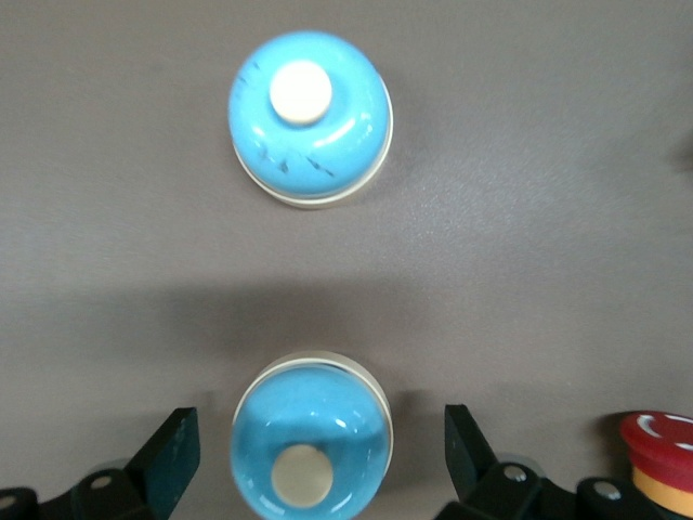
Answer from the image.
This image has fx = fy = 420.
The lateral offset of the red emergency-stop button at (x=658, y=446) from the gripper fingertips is 12.0cm to the right.
